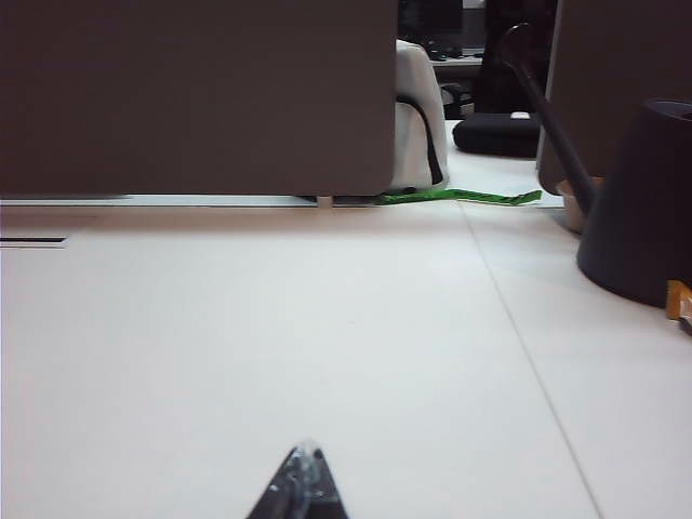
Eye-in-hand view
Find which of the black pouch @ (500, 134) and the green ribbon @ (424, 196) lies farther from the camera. I think the black pouch.
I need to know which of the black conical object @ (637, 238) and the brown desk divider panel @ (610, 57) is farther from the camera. the brown desk divider panel
